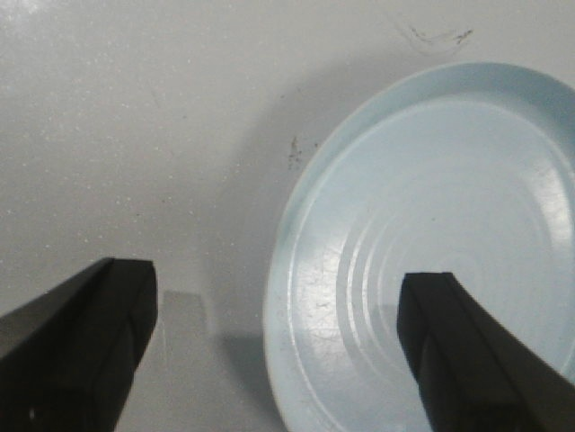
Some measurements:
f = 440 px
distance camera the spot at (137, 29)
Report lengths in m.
0.158

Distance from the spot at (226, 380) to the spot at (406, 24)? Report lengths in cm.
16.2

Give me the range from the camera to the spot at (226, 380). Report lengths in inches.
6.8

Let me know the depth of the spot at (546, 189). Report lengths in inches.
8.3

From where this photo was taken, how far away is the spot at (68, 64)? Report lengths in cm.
15.2

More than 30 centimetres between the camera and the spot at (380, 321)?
No

